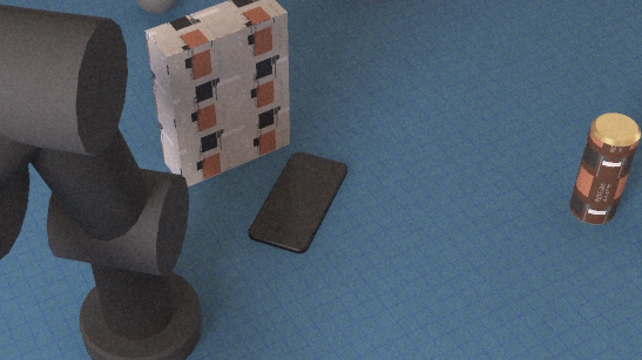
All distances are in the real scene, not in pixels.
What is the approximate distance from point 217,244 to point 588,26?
65.4cm

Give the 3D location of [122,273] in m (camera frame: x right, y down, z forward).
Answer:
(-0.191, 0.090, 0.958)

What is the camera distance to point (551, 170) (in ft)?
4.148

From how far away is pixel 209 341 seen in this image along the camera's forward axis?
107.6 centimetres

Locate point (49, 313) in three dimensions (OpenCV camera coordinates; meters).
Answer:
(-0.301, 0.149, 1.100)

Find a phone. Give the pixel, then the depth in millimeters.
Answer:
(298, 203), 1210 millimeters

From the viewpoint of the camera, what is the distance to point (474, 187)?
1243mm

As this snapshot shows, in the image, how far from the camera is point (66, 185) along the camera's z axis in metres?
0.803

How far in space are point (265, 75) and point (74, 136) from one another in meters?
0.526

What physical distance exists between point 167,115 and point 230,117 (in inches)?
3.05

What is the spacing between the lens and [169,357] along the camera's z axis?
3.379 feet

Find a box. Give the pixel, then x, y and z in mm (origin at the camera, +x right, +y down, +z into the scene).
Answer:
(222, 85), at (-114, -110, 1163)

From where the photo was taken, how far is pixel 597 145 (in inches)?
44.08

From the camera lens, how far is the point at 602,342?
108.2 cm

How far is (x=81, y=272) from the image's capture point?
3.746ft
